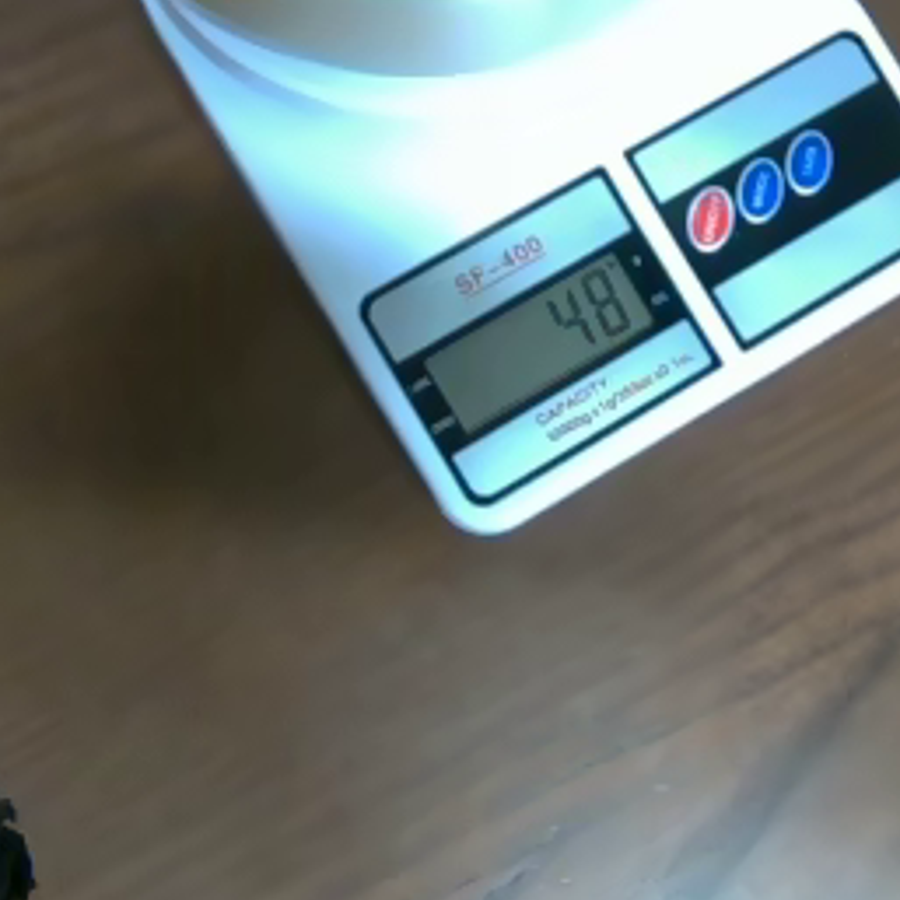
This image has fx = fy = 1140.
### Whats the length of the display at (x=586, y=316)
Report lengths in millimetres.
I'd put the display at (x=586, y=316) at 52 mm.

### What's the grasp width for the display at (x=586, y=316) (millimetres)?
Looks like 21 mm.

